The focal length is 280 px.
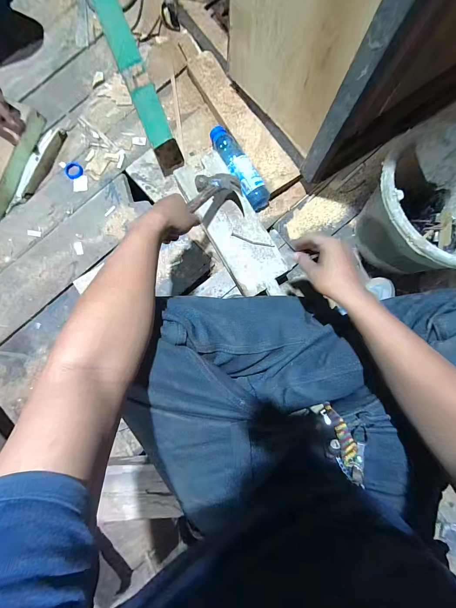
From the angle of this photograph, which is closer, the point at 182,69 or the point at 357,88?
the point at 357,88

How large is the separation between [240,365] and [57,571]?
0.320 meters

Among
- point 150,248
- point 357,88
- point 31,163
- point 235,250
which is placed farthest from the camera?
point 31,163

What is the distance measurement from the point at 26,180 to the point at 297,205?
0.675 meters

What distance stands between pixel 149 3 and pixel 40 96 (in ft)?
1.181

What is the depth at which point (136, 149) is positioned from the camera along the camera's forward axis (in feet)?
2.296

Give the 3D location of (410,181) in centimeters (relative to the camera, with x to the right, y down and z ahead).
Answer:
(40.4, -27.1, 61.2)

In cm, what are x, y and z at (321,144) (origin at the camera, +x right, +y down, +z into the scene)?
(18.1, -31.0, 53.6)

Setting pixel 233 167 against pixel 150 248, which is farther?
pixel 233 167

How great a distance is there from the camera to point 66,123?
0.697 m

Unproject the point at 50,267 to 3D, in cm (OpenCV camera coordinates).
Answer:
(-42.8, -8.9, 66.5)

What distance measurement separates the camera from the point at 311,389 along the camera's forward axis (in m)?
0.469

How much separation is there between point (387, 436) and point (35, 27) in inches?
47.00

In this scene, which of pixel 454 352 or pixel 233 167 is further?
pixel 233 167

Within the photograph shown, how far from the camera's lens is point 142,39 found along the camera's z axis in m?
0.718

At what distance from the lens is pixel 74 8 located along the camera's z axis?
71.6 cm

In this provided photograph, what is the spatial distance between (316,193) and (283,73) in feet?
0.856

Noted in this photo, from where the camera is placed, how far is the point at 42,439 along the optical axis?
213mm

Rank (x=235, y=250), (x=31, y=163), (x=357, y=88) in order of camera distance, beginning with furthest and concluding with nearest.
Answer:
1. (x=31, y=163)
2. (x=235, y=250)
3. (x=357, y=88)

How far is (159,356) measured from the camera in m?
0.369

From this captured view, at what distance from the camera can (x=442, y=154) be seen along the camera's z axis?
22.04 inches

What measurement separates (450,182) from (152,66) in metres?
0.773

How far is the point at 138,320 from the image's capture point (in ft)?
1.078
